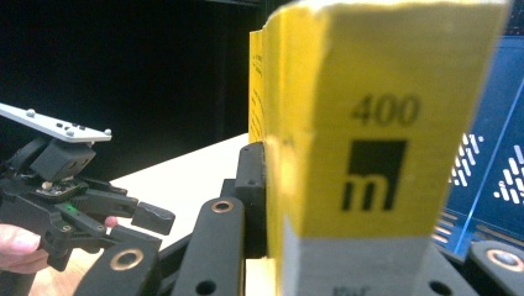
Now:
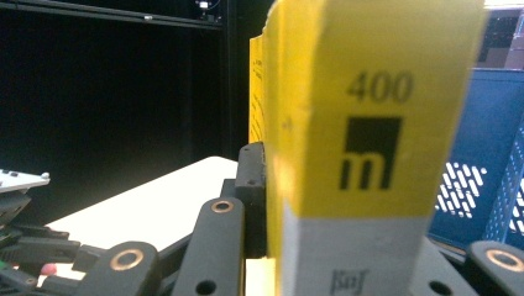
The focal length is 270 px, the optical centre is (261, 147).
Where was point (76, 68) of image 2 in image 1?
[120, 41]
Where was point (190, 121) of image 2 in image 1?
[225, 99]
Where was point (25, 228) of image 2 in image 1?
[90, 182]
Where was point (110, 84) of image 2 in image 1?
[151, 58]
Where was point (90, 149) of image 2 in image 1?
[131, 121]
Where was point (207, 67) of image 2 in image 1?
[243, 44]
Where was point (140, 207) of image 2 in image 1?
[182, 175]
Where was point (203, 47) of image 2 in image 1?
[240, 23]
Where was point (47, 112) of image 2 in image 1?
[94, 84]
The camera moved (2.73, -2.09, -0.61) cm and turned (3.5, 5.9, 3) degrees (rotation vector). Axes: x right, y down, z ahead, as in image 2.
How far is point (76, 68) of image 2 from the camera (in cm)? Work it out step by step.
Match in image 1: (120, 41)
Lens distortion: small
Corrected for the turn = (120, 41) rotated by (-3.5, -5.9, -3) degrees = (81, 62)
Parallax in y = 62 - 68 = -6 px, too small to triangulate
Depth by eye ≈ 108.6 cm
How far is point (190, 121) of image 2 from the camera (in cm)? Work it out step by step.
Match in image 1: (225, 99)
Lens distortion: small
Corrected for the turn = (225, 99) rotated by (-3.5, -5.9, -3) degrees = (195, 118)
Parallax in x = 195 - 190 = 5 px, too small to triangulate
Depth by eye ≈ 167.5 cm
